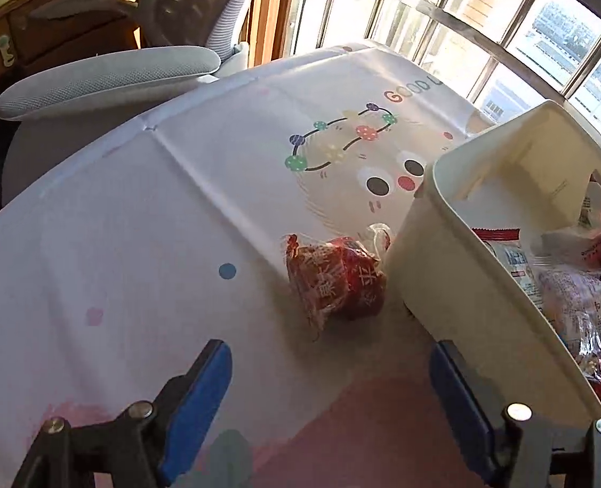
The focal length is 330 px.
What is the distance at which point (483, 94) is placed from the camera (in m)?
0.431

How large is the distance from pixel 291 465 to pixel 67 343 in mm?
150

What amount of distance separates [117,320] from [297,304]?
111mm

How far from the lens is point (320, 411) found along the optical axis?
16.1 centimetres

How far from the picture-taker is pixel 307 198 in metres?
0.230

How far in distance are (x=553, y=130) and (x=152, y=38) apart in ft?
2.548

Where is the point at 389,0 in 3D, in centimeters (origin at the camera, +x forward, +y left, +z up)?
(44.4, -14.3, 43.3)

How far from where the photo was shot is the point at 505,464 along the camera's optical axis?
0.168 ft

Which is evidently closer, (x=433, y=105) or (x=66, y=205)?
(x=66, y=205)

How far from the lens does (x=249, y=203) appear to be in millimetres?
222

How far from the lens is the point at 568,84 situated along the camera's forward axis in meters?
0.298

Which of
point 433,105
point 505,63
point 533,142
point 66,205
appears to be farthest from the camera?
point 505,63

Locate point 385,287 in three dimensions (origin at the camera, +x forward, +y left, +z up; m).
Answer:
(0.186, -0.050, -0.025)

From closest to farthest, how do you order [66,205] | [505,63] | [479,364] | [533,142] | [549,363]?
[549,363] → [479,364] → [66,205] → [533,142] → [505,63]

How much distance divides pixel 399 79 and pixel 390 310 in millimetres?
283

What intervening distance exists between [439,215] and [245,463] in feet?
0.510

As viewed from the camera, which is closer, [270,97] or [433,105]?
[270,97]

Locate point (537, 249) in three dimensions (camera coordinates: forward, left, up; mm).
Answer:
(237, -210, -2)

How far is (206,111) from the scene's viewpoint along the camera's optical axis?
0.264 m

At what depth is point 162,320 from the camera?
175 millimetres

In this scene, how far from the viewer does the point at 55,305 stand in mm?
166

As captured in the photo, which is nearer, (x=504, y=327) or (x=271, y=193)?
(x=504, y=327)

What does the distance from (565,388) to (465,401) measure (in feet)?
0.260
